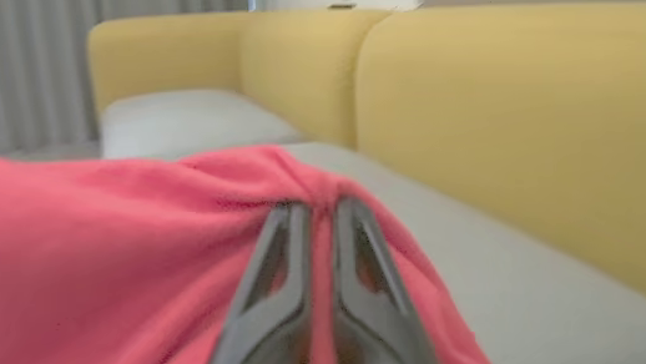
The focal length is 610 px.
Would the spot at (600, 180) be farther from the viewpoint than the spot at (15, 75)?
[A] No
[B] Yes
Answer:
A
how much further is the spot at (273, 56) than the spot at (139, 131) from the cam
[A] 0.35 m
[B] 0.20 m
Answer:
A
How far does the spot at (553, 60) lie from the point of view of this shot?
[A] 0.94 m
[B] 1.35 m
[C] 1.94 m
Answer:
A
please estimate depth for the spot at (163, 130)
[A] 1.82 m
[B] 3.03 m
[C] 5.04 m
Answer:
A
Depth reading at the spot at (621, 30)?
[A] 1.39 m
[B] 0.85 m
Answer:
B
Measure the straight-line distance from the spot at (163, 130) to the spot at (600, 180).
[A] 1.31 m
[B] 2.62 m
[C] 0.65 m
Answer:
A
What's the spatial distance between the spot at (553, 60) and the spot at (139, 131)?
[A] 1.29 m
[B] 0.83 m
Answer:
A
